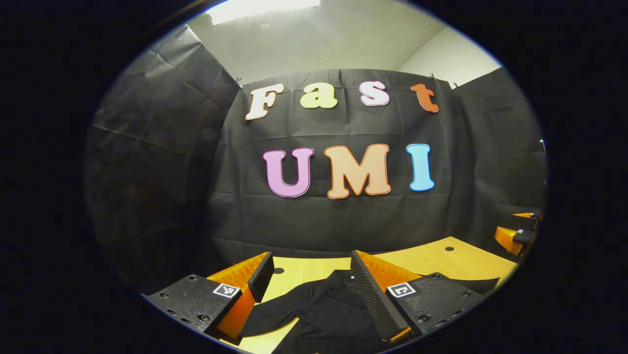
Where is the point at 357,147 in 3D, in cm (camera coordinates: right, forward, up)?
(22.7, 77.5, 18.4)

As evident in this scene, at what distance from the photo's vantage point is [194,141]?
61.8cm

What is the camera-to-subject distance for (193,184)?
0.650m

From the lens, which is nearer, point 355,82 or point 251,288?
point 251,288

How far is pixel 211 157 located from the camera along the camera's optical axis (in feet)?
2.690

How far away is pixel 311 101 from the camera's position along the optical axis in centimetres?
85.2

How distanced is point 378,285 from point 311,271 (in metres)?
0.549

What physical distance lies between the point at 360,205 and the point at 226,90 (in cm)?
121.7

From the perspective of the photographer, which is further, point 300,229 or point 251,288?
point 300,229

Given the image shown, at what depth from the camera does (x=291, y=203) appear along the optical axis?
0.788 meters

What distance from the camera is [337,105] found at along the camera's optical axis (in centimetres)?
81.9

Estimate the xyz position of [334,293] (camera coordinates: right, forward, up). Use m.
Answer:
(0.061, 0.343, -0.389)

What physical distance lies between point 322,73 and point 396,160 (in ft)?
2.731

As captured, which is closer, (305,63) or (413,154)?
(413,154)

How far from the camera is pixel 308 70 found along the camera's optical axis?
94.8cm

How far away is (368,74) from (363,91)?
8.12 inches

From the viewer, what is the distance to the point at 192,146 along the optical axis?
61.1 centimetres
